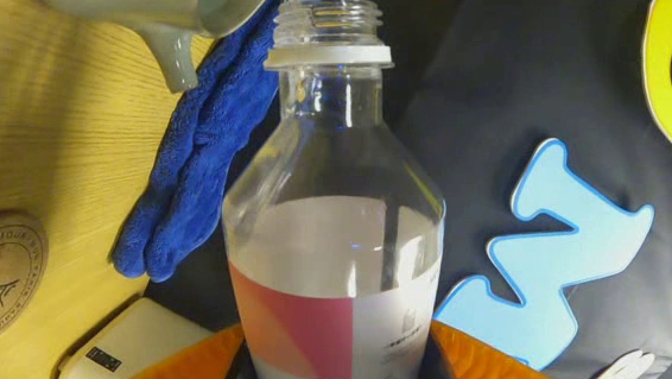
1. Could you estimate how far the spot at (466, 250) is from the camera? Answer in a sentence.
That's 46.7 centimetres.
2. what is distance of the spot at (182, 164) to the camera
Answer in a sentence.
It's about 28.3 centimetres away.
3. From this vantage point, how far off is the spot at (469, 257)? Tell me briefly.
Around 47.0 centimetres.
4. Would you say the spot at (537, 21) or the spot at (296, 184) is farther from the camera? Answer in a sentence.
The more distant is the spot at (537, 21).
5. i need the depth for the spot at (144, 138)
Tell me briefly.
About 25.3 centimetres.
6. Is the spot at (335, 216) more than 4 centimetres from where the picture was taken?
Yes
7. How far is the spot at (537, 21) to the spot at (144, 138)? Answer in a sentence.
It's about 49.2 centimetres.
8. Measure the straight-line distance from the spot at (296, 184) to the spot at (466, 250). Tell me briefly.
43.4 centimetres or so.
